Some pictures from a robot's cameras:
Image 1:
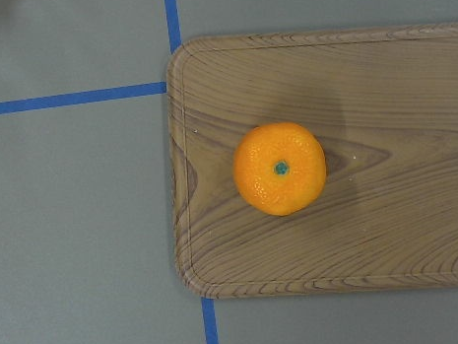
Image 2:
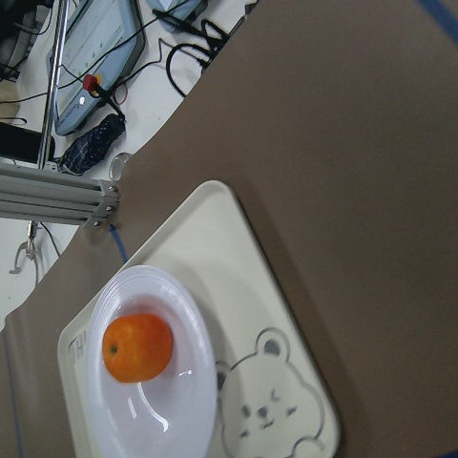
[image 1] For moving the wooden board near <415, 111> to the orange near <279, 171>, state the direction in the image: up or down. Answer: down
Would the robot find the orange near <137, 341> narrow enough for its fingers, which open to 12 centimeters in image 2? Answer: yes
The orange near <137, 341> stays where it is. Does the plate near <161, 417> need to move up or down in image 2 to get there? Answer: up
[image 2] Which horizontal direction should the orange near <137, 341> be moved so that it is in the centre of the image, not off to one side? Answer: right
